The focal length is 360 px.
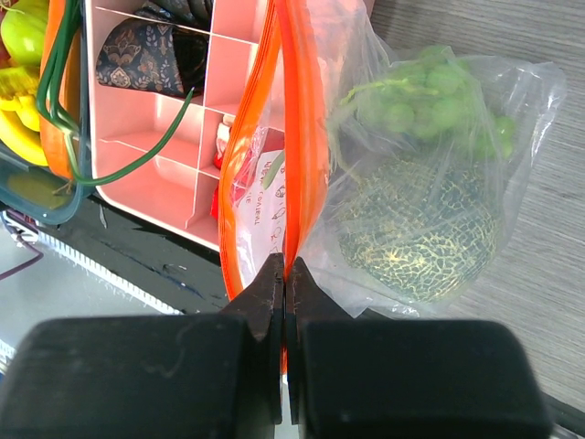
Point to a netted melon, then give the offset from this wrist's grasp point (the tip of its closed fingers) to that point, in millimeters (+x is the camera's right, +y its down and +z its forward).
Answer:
[420,229], offset (88, -11, 91)

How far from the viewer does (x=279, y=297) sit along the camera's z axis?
96 mm

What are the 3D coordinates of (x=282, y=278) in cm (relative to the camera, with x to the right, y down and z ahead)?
(-0.3, 1.9, 11.2)

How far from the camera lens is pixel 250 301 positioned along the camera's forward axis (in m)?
0.092

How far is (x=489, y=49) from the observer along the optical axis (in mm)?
275

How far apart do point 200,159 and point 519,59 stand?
10.80 inches

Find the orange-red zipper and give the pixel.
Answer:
(299,137)

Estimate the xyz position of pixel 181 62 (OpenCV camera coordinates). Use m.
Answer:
(-0.098, -0.136, 0.309)

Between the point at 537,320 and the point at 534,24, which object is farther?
the point at 537,320

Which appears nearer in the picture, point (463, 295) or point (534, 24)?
point (534, 24)

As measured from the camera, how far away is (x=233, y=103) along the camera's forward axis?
34.4 cm

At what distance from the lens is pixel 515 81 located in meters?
0.270

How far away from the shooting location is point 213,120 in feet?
1.071

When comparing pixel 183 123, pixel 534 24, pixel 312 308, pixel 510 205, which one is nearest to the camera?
pixel 312 308

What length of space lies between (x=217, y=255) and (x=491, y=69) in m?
0.356

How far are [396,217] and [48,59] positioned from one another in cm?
31.4

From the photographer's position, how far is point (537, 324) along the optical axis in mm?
331

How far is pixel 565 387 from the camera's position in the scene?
1.119ft

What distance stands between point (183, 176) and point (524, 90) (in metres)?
0.348
